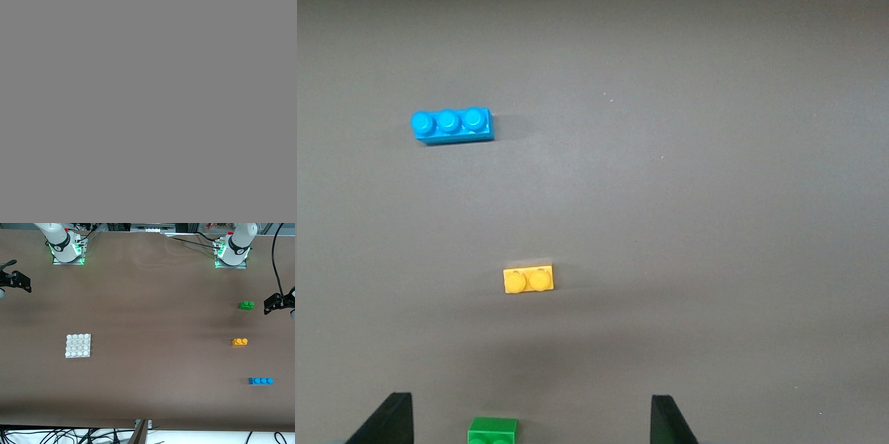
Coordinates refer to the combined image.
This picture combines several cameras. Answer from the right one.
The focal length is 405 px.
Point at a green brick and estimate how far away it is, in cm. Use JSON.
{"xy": [493, 438], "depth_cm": 53.5}
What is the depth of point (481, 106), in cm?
53.0
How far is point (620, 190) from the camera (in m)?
0.54
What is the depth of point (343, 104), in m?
0.53
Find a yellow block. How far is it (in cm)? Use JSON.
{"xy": [529, 279], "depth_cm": 51.3}
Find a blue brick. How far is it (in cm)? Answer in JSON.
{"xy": [451, 125], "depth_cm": 48.7}
